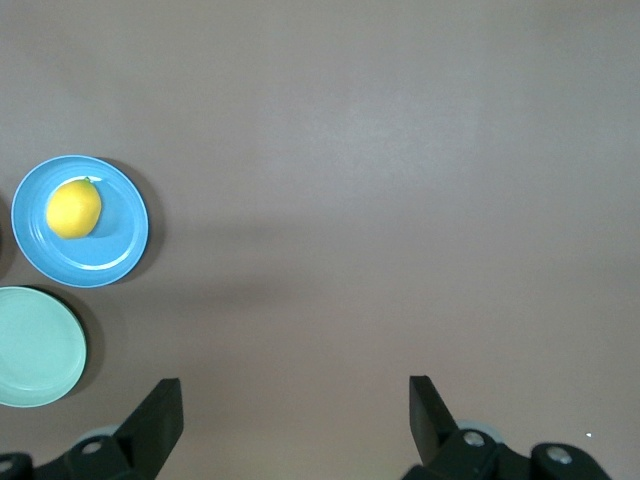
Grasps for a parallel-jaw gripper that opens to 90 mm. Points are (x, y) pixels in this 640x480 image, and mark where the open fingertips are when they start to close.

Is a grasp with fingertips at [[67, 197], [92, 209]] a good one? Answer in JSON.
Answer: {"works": false, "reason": "too_narrow"}

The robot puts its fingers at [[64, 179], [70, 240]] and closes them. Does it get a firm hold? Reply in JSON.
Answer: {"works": true}

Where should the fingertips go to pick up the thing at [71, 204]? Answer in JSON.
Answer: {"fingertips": [[66, 180], [97, 233]]}

